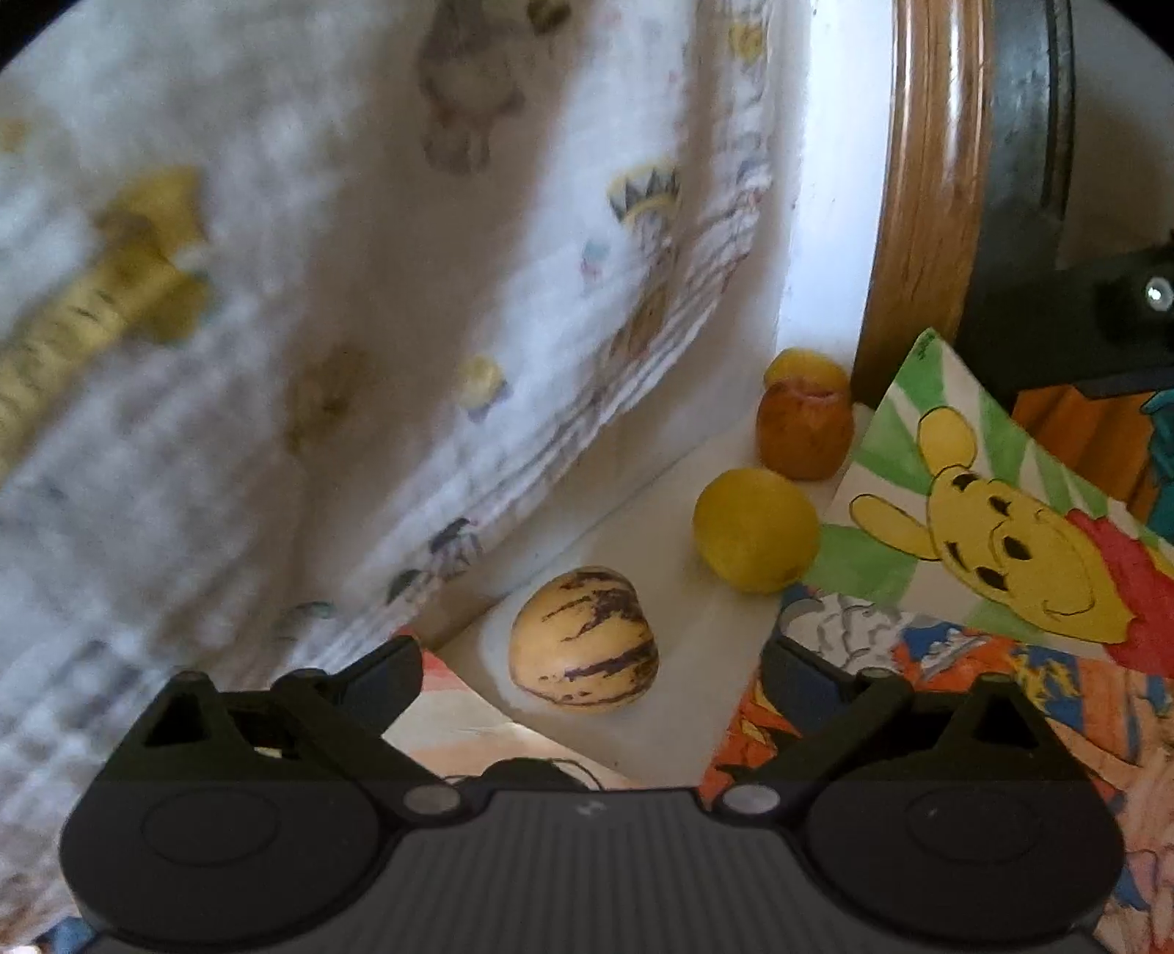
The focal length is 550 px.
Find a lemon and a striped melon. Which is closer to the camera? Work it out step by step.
Lemon: at (756, 528), depth: about 22.9 cm
Striped melon: at (580, 643), depth: about 17.5 cm
Comparison: 17.5 < 22.9
Answer: striped melon
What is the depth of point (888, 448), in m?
0.33
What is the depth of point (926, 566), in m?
0.27
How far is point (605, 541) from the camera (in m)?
0.27
